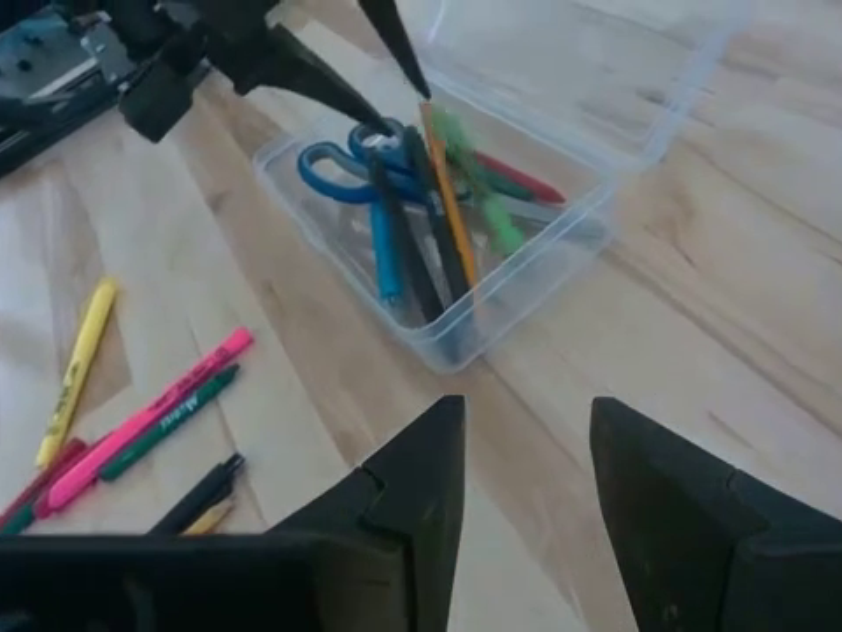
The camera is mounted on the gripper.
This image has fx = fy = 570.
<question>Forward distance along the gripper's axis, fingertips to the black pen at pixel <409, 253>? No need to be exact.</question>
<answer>20 cm</answer>
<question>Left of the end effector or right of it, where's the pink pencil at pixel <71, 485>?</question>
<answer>left</answer>
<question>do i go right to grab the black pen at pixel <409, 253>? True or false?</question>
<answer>false</answer>
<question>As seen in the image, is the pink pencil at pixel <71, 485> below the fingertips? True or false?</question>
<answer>true</answer>
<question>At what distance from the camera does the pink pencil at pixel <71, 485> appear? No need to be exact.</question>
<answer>29 cm</answer>
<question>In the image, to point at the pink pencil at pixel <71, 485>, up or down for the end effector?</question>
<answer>down</answer>
